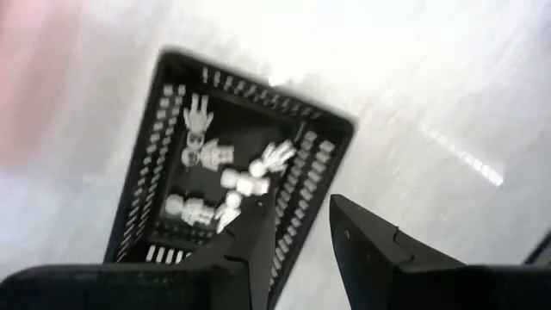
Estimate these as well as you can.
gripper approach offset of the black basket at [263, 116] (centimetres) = 10.0
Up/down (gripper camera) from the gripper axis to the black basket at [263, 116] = up
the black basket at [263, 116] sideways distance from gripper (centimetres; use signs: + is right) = -2.1
